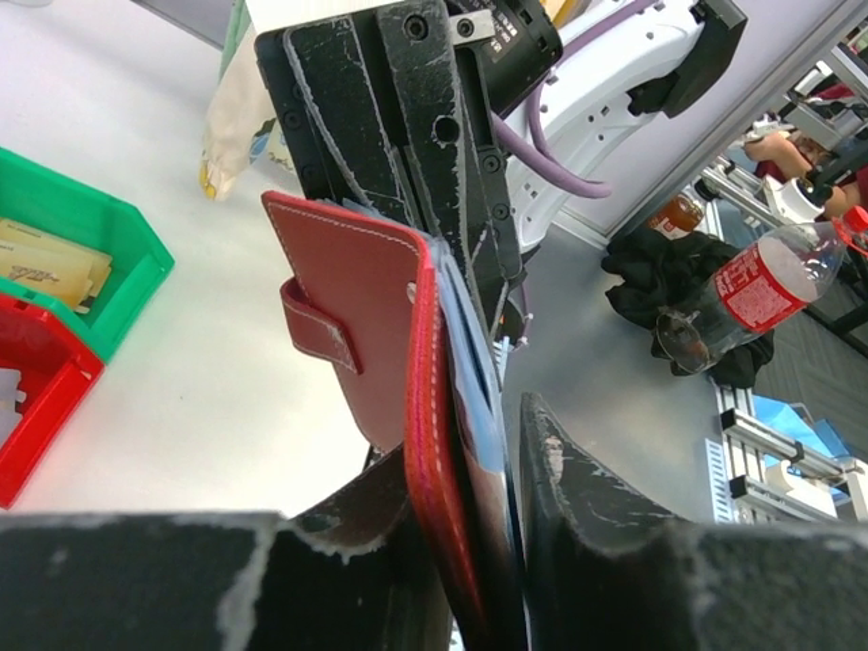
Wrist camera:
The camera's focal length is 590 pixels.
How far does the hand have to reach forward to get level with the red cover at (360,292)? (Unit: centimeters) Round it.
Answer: 2 centimetres
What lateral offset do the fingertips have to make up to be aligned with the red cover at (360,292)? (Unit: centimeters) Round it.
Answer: left by 3 centimetres
